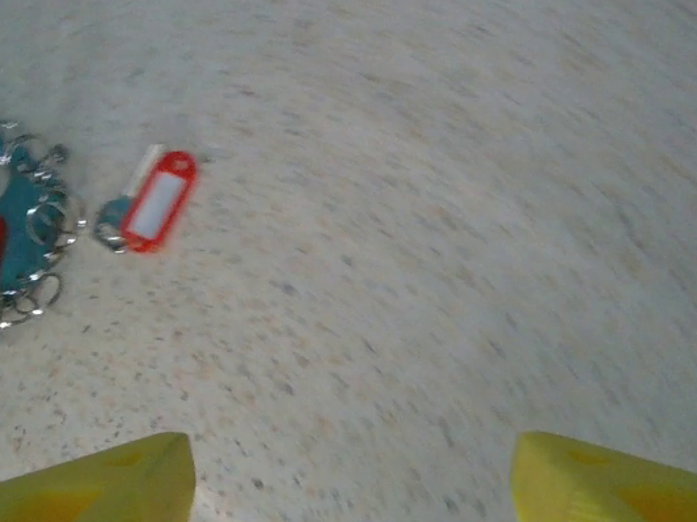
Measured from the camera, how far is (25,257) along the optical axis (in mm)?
241

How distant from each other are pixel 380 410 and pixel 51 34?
0.256 m

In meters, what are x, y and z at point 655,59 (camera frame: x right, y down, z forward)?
(0.109, -0.072, 0.182)

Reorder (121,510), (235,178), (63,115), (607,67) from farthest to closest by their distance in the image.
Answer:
(63,115)
(235,178)
(607,67)
(121,510)

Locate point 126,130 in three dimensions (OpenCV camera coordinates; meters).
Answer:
(-0.105, -0.062, 0.241)

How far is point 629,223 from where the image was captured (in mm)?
174

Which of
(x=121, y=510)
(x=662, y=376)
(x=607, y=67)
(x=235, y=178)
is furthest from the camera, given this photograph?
(x=235, y=178)

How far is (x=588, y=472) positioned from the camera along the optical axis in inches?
2.83

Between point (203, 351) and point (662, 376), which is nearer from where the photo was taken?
point (662, 376)

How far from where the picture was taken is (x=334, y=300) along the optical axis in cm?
19.7

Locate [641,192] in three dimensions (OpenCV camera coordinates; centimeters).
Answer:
(10.0, -2.3, 17.5)

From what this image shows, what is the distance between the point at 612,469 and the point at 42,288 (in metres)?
0.243

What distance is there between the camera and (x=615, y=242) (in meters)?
0.174

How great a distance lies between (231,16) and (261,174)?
83 mm

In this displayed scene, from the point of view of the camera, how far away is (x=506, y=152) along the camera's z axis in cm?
19.0

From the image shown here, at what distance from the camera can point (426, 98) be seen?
0.203 meters

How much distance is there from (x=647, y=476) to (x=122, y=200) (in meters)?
0.224

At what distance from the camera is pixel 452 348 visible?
0.594ft

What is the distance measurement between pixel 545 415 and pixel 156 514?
13.2cm

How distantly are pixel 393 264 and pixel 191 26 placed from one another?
15.4 centimetres

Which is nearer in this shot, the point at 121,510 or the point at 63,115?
the point at 121,510

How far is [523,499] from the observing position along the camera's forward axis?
0.089m

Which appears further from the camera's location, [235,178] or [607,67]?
[235,178]
